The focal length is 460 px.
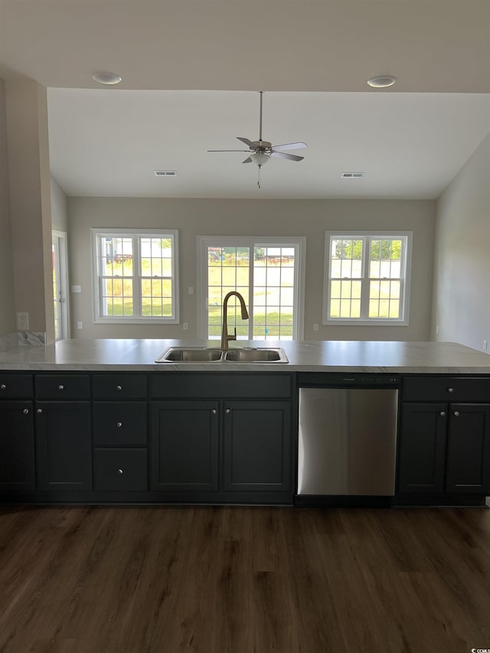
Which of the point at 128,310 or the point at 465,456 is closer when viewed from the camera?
the point at 465,456

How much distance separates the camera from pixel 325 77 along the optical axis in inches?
116

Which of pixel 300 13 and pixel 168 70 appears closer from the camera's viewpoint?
pixel 300 13

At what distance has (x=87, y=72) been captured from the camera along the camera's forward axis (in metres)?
2.92

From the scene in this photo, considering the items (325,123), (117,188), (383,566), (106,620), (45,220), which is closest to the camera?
(106,620)

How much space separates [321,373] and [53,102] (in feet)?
15.0

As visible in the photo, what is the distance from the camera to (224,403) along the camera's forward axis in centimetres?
274

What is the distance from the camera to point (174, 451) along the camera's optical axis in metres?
2.77

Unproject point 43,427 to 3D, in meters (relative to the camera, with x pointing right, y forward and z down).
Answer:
(-1.20, 2.75, 0.60)

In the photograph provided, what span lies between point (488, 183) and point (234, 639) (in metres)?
6.09

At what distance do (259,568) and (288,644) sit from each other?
479 millimetres

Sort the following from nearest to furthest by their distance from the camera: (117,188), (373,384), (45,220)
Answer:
(373,384) → (45,220) → (117,188)

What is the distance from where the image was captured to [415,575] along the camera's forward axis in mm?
2189

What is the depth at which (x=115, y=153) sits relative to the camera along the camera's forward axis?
20.8ft

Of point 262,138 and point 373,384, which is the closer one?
point 373,384

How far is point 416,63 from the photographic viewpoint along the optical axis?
274 centimetres

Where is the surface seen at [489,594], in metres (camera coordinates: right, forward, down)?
(1.10, 2.06, 1.20)

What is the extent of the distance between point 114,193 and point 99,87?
4.46 meters

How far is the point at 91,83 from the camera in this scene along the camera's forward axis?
10.3 ft

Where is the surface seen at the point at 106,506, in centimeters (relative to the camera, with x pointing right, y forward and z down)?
(-85, 282, 110)

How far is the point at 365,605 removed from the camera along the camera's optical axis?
6.50ft

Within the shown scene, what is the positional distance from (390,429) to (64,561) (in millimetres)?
1903

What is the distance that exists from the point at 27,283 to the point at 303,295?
5.16 m
